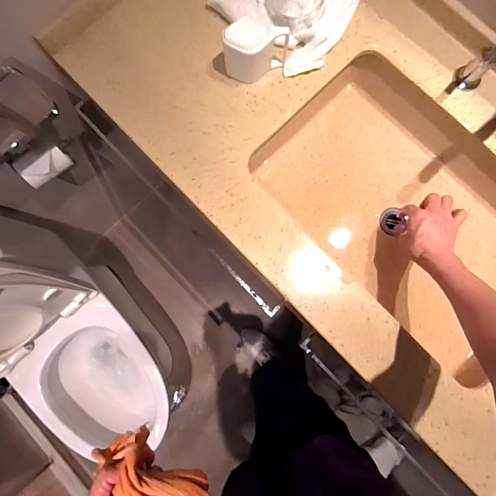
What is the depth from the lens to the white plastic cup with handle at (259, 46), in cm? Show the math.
Edge pixels: (248, 17), (248, 83)
Physical span across the line of sight ≈ 11.8 cm
Span in pixels = 83 − 17 = 66 px
Focal length ≈ 320 px
Distance from the camera = focal length × physical span / span in pixels = 320 × 11.8 / 66 = 57.2 cm
